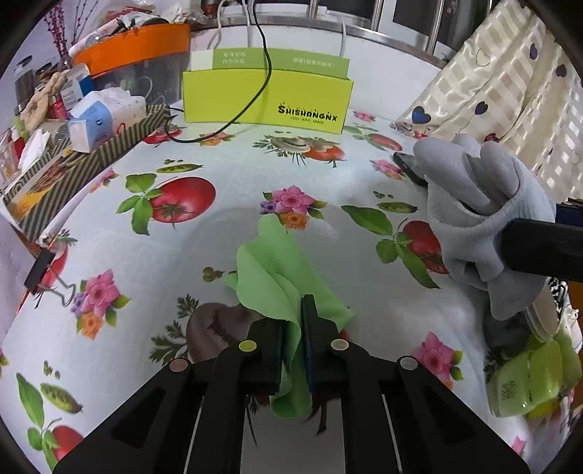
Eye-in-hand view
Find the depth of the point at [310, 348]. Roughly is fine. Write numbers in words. Eight centimetres
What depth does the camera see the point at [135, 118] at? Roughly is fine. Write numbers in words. Twenty-eight centimetres
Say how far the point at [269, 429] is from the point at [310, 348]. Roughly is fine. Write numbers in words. Six centimetres
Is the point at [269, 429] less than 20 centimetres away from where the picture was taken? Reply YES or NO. YES
